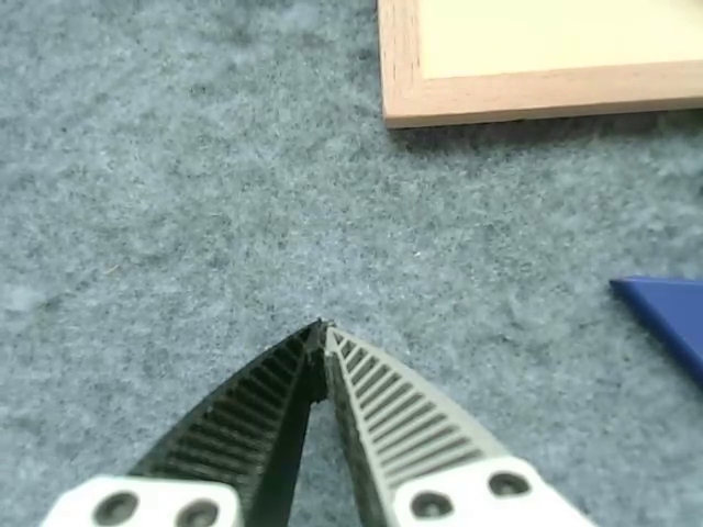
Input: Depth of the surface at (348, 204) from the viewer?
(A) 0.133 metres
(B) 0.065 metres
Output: (A)
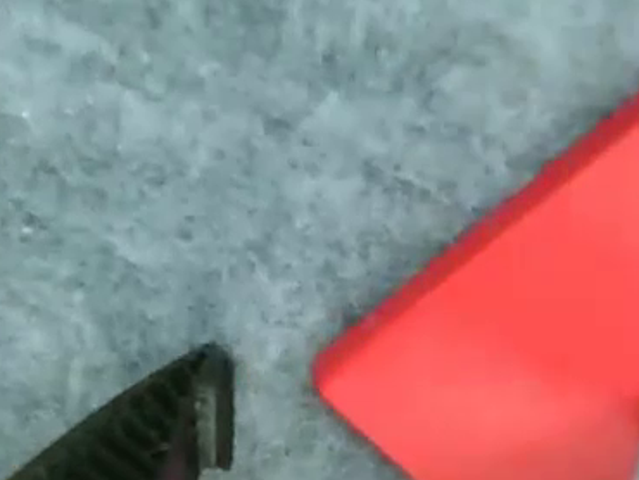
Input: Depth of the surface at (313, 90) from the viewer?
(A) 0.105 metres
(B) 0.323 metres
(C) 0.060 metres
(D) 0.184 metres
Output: (A)
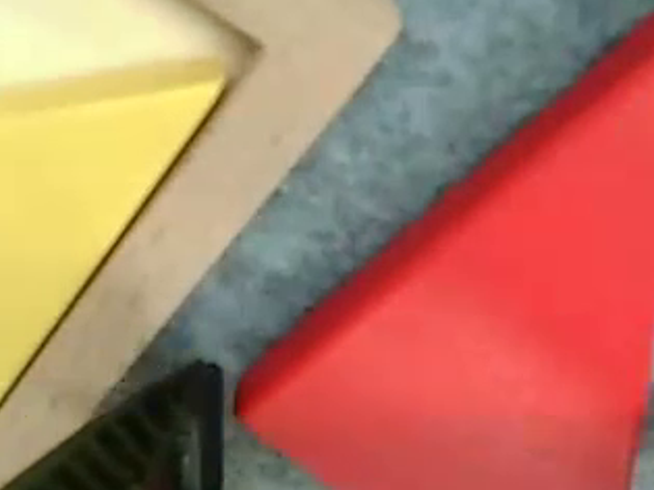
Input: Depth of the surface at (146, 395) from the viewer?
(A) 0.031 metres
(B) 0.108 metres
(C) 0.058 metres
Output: (B)
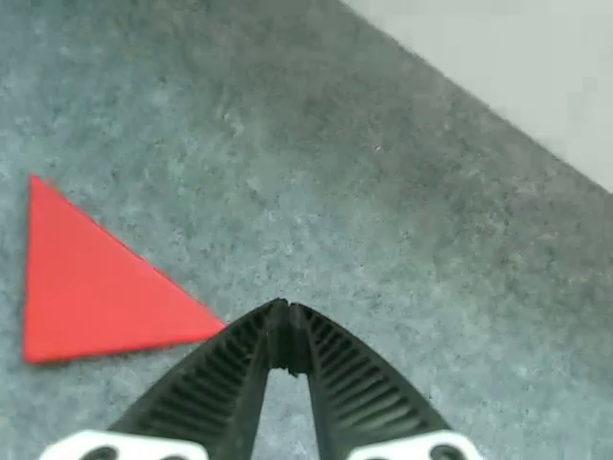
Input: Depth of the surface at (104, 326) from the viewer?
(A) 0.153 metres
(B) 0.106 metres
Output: (A)
